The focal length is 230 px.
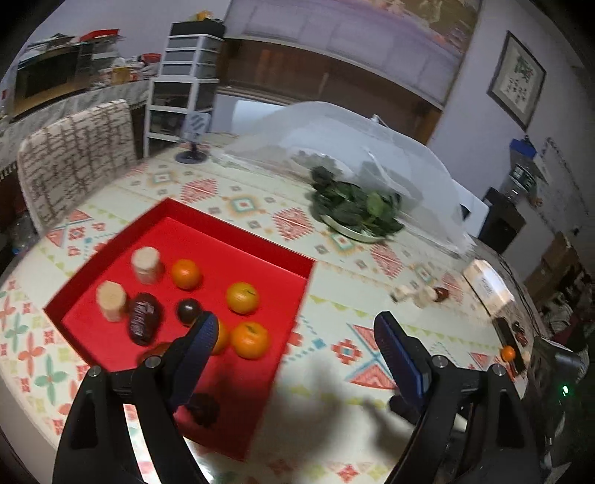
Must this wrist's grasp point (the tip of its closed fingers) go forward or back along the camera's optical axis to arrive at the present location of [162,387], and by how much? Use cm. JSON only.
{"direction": "back", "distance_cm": 7.1}

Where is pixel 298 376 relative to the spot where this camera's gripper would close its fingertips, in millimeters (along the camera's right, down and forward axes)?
(2, 89, 72)

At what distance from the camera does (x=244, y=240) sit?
0.290 meters

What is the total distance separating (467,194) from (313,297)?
3.508ft

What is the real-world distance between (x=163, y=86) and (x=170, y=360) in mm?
1620

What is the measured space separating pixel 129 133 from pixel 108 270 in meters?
0.567

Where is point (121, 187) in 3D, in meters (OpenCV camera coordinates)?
(-0.327, -0.118, 0.321)

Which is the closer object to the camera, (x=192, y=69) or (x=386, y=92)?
(x=192, y=69)

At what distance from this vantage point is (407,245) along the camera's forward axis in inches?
18.28

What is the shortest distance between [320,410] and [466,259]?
0.609 metres

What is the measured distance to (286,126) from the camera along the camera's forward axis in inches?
19.37

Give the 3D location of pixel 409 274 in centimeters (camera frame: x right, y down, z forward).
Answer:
(21.2, 4.3, 38.9)

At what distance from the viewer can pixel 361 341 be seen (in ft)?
0.832

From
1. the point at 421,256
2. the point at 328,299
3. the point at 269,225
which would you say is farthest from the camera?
the point at 421,256

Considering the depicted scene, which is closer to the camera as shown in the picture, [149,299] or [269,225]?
[149,299]

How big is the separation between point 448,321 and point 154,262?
0.446 m

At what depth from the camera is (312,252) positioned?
34.8 cm

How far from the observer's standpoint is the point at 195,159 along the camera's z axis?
46.4cm

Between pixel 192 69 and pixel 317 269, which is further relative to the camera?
pixel 192 69

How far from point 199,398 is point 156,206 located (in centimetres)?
24.7

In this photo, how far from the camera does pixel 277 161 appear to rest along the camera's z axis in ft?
1.664

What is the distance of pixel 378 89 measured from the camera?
45.08 inches

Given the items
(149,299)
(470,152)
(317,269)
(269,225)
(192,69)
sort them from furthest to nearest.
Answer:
(470,152) > (192,69) > (269,225) > (317,269) > (149,299)

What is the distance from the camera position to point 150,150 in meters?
1.270

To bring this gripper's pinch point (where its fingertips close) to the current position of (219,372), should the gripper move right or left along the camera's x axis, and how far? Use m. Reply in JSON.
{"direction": "left", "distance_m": 0.071}

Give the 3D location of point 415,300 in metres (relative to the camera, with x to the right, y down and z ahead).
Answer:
(0.197, 0.081, 0.337)

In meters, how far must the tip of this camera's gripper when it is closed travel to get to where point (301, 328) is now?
0.126
